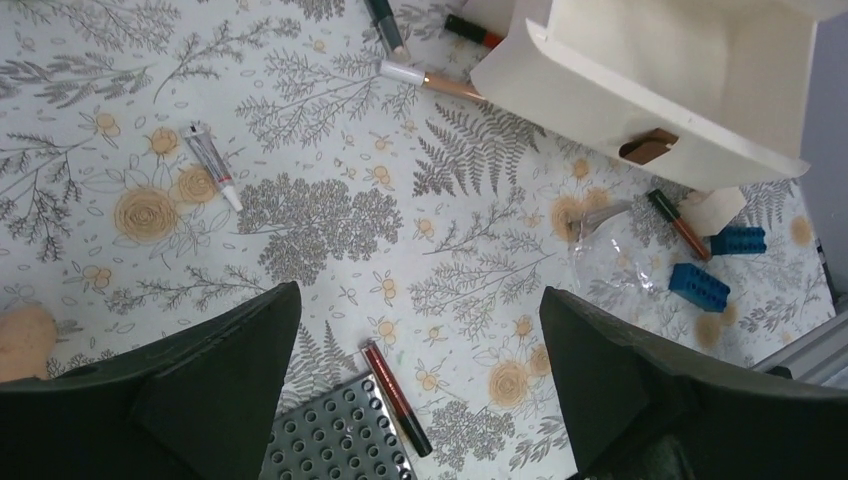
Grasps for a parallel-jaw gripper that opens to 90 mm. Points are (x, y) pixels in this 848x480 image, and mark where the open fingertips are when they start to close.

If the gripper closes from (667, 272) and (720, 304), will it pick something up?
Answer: Yes

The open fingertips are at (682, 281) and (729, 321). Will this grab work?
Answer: No

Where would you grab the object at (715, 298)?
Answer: [[684, 317], [701, 258]]

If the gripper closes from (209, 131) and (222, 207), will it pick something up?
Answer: No

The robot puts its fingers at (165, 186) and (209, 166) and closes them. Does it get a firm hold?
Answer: No

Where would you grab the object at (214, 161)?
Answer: [[194, 181], [237, 158]]

